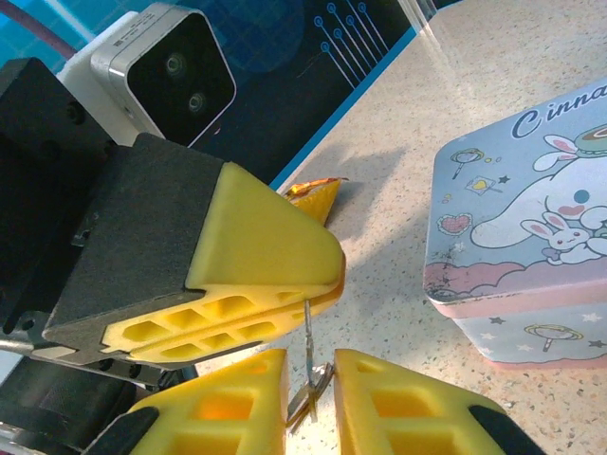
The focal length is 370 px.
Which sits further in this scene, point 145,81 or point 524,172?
point 524,172

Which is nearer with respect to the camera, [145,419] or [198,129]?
[145,419]

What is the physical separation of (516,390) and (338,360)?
6.47 inches

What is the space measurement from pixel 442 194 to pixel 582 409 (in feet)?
0.412

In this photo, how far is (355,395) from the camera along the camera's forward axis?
68mm

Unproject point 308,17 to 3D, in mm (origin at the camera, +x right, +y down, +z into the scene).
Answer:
(7, -381, 657)

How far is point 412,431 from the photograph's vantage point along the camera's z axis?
0.058 meters

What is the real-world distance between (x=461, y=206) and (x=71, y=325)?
0.615 ft

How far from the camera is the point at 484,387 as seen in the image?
0.680ft

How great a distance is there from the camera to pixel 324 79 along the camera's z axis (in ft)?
2.288

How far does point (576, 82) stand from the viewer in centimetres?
31.9

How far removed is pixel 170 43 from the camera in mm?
130

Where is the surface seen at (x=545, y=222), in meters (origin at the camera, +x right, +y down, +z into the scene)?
(0.107, -0.004, 0.164)

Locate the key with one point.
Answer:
(308, 332)

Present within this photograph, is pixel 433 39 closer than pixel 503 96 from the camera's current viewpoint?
No

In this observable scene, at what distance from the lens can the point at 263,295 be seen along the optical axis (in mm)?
90

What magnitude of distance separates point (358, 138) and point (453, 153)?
1.027 feet

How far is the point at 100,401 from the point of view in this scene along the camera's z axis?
0.280m
